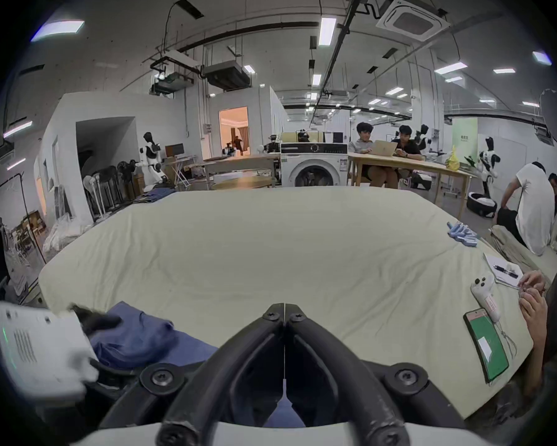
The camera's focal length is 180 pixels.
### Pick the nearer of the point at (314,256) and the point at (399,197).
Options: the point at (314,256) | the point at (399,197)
the point at (314,256)

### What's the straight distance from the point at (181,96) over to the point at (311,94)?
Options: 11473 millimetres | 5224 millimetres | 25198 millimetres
5224 millimetres

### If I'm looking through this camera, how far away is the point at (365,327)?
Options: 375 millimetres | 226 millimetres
226 millimetres

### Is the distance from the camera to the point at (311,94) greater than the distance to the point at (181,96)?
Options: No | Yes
Yes

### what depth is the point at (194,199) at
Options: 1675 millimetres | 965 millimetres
965 millimetres

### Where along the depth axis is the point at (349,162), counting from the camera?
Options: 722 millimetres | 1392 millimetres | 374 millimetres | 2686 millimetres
1392 millimetres

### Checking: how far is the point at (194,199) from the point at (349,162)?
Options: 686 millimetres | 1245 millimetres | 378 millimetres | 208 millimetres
1245 millimetres

